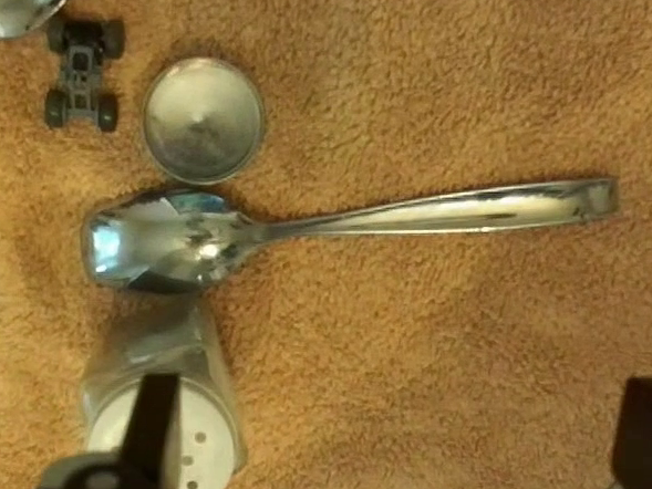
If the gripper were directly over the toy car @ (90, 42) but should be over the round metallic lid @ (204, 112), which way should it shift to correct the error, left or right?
Right
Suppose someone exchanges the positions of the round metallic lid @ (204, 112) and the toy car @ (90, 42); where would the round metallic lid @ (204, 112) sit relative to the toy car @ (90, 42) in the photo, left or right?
Left
